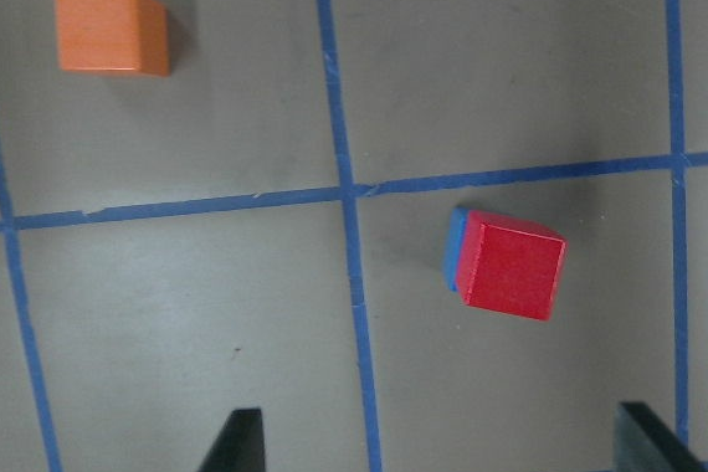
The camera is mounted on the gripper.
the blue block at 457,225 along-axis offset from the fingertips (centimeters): 22.1
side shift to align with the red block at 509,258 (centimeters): right 5.3
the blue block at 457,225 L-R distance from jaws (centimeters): right 3.0
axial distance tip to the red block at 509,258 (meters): 0.166
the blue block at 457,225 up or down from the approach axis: up
